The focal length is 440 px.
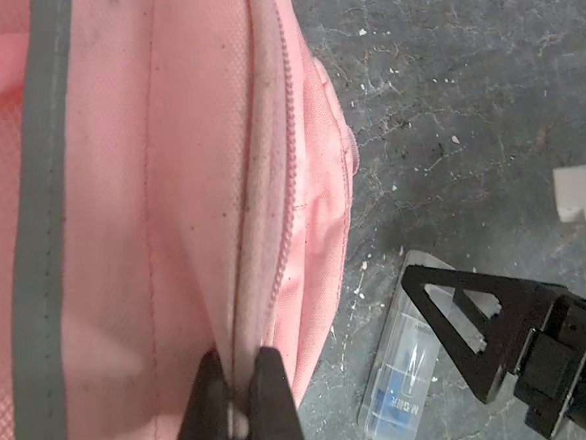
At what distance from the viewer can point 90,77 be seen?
0.318ft

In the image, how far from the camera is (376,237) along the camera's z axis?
0.341 m

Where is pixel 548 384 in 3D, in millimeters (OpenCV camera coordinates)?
(128, 74, 262)

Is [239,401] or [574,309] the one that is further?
[574,309]

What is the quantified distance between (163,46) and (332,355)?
26.8cm

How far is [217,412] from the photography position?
0.079 metres

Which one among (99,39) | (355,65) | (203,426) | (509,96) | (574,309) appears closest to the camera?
(203,426)

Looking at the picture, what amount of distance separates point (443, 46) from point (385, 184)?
124mm

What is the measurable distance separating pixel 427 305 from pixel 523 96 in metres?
0.237

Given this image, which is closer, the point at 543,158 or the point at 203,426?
the point at 203,426

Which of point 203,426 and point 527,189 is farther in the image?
point 527,189

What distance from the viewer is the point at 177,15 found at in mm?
93

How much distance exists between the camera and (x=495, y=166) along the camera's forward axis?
1.344 ft

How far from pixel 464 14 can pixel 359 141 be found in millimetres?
157

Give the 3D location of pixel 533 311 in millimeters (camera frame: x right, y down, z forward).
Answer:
(126, 42, 265)

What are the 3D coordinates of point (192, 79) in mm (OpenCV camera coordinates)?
(-22, -29, 91)

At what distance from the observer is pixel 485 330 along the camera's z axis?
0.280 m

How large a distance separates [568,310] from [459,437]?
0.184 metres

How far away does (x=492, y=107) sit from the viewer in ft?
1.317

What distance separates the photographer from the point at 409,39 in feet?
1.122

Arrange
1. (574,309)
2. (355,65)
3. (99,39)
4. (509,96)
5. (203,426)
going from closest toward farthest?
(203,426) → (99,39) → (574,309) → (355,65) → (509,96)

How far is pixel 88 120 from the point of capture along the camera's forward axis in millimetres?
97

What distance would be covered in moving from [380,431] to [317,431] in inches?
2.19
